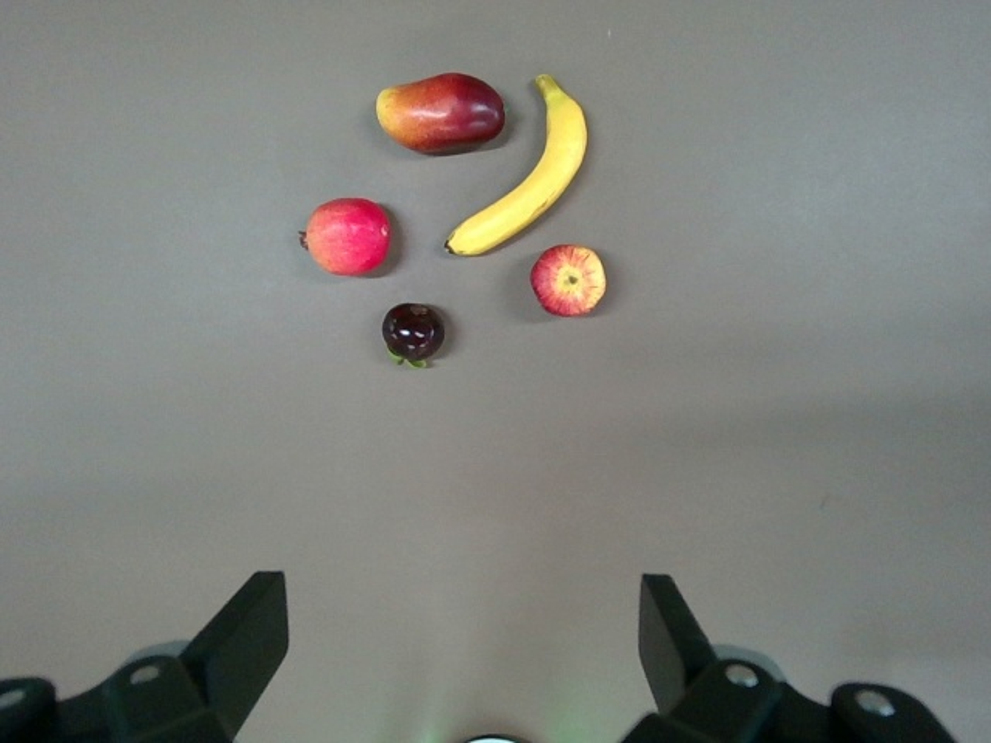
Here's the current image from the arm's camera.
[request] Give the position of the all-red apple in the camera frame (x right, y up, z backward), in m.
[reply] (-0.140, 0.131, -0.556)
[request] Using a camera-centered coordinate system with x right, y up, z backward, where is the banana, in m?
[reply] (0.030, 0.187, -0.570)
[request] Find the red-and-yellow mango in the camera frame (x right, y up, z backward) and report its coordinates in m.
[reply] (-0.053, 0.241, -0.545)
